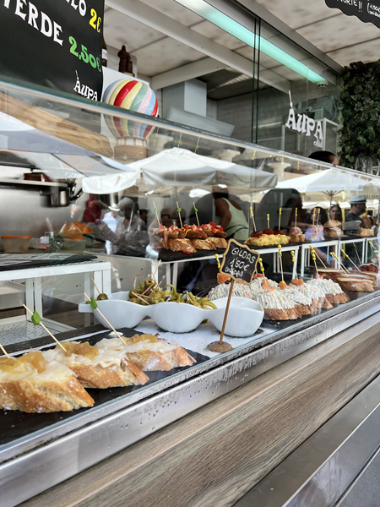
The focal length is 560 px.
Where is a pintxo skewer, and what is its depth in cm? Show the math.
Location: (38, 322)
Opposite edges: (23, 304), (65, 351)
Apparent size = √((65 − 23)² + (351 − 304)²) = 63 px
Physical size ≈ 6.8 cm
Depth = focal length × physical size / apparent size = 560 × 6.8 / 63 = 60.4 cm
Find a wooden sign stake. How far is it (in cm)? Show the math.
Location: (236, 272)
Opposite edges: (218, 351), (242, 245)
Apparent size = √((242 − 218)² + (351 − 245)²) = 109 px
Physical size ≈ 13.9 cm
Depth = focal length × physical size / apparent size = 560 × 13.9 / 109 = 71.4 cm
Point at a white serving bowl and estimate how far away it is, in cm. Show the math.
Location: (180, 314)
Opposite edges: (78, 309), (263, 318)
Apparent size = √((263 − 78)² + (318 − 309)²) = 185 px
Physical size ≈ 24.4 cm
Depth = focal length × physical size / apparent size = 560 × 24.4 / 185 = 73.9 cm
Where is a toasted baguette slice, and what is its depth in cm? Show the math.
Location: (97, 366)
Opposite edges: (42, 352), (147, 381)
Apparent size = √((147 − 42)² + (381 − 352)²) = 109 px
Physical size ≈ 11.3 cm
Depth = focal length × physical size / apparent size = 560 × 11.3 / 109 = 58.1 cm
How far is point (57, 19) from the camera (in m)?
0.804
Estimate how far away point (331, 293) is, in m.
0.996
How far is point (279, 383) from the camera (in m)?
0.749
